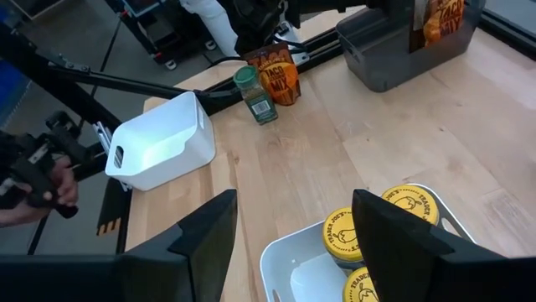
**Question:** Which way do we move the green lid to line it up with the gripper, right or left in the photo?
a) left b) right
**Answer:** b

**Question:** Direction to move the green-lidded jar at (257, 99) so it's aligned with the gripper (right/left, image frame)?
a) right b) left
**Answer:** a

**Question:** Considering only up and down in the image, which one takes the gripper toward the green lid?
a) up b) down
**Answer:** a

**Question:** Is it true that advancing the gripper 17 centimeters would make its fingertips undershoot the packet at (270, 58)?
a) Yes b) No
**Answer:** a

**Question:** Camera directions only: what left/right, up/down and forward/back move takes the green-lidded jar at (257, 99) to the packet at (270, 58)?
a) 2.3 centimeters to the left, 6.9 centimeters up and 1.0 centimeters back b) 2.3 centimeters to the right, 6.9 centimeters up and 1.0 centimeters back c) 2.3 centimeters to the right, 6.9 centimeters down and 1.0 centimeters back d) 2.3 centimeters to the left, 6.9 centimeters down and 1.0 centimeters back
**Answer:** b

